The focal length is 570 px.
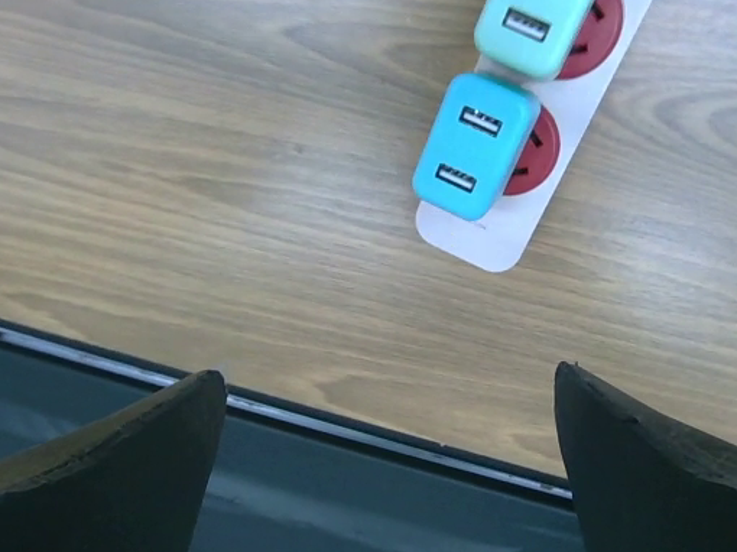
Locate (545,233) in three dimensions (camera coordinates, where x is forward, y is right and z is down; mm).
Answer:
(250, 79, -19)

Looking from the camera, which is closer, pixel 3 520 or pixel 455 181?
pixel 3 520

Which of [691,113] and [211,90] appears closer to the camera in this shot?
[691,113]

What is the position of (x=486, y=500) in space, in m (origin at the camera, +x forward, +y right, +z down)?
(0.307, 0.065, 0.125)

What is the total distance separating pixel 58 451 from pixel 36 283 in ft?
0.889

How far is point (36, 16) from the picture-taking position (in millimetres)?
275

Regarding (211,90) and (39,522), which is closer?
(39,522)

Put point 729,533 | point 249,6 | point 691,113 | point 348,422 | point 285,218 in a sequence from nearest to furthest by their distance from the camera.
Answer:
1. point 729,533
2. point 691,113
3. point 249,6
4. point 285,218
5. point 348,422

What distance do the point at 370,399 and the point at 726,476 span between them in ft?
0.786

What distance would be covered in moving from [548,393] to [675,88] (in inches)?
5.80

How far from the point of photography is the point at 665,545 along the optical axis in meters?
0.079

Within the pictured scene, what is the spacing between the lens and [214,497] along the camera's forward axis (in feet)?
1.162

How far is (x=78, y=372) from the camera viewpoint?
346 mm

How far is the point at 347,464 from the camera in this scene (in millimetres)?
321

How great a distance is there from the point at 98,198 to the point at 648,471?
29.0 centimetres

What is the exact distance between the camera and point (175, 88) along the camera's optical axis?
27.0 cm

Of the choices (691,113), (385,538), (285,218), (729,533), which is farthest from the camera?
(385,538)

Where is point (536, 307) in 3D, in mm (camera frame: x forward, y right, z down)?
(263, 79, 15)

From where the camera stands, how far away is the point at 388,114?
0.821ft

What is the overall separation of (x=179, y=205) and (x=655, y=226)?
0.223 m

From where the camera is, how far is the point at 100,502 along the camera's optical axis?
9.3 cm

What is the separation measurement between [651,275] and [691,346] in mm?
40

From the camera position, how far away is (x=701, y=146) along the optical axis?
0.223 metres
